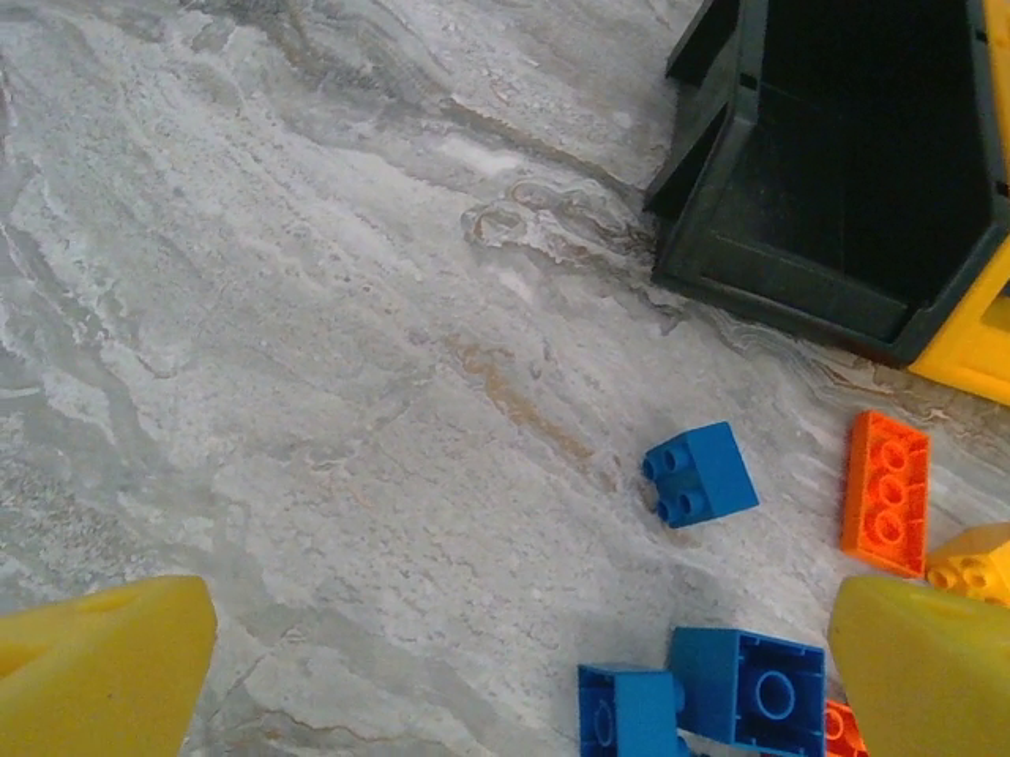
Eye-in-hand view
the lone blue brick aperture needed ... 1.4 inches
